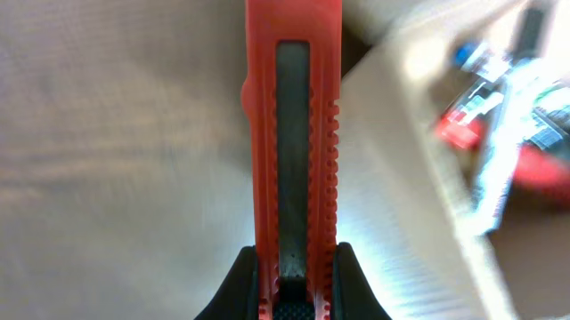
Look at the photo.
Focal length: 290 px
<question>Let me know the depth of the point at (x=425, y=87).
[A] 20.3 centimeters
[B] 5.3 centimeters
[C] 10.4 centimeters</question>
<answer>[A]</answer>
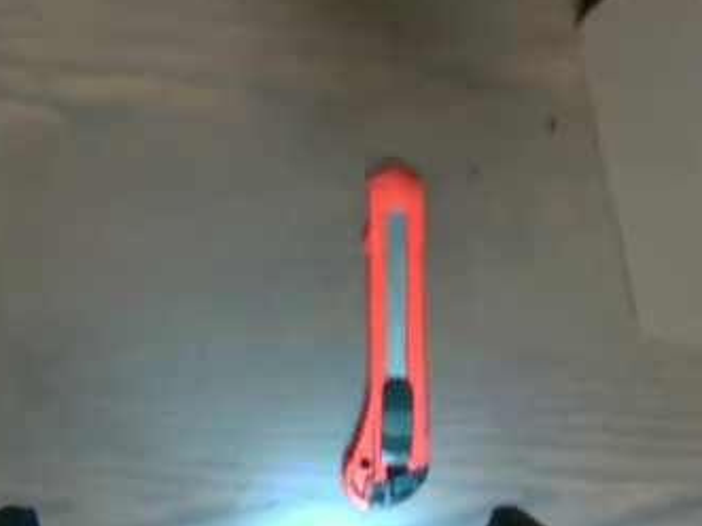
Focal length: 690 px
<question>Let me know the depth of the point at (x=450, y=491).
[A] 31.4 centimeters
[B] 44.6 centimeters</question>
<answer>[A]</answer>
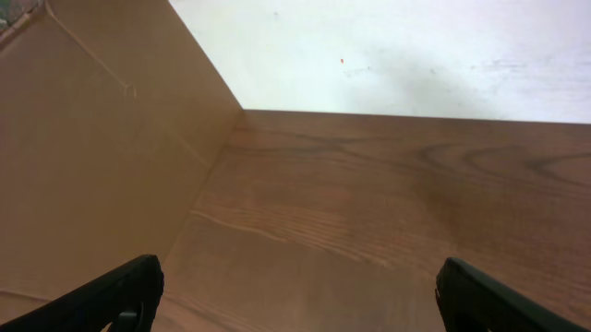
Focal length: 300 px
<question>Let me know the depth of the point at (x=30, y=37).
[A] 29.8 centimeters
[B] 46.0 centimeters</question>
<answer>[B]</answer>
